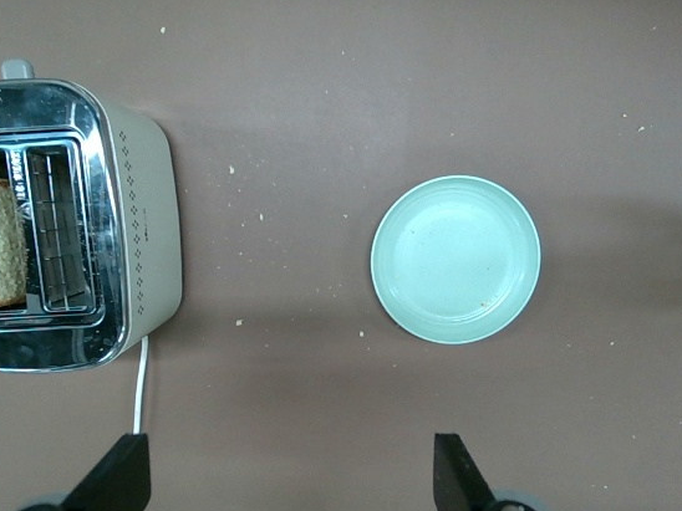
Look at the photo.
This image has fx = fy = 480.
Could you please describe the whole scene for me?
The photo looks down on a grey-brown surface scattered with small pale crumbs. A toaster with bread in one slot is partly in view at the left, and a round pale green plate sits to the right. Two dark gripper fingers reach in from the bottom edge.
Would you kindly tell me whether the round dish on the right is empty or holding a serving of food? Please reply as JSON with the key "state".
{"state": "empty"}
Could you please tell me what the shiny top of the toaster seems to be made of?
Polished, chrome-like metal
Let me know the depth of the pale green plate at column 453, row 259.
Approximately 57.8 centimeters.
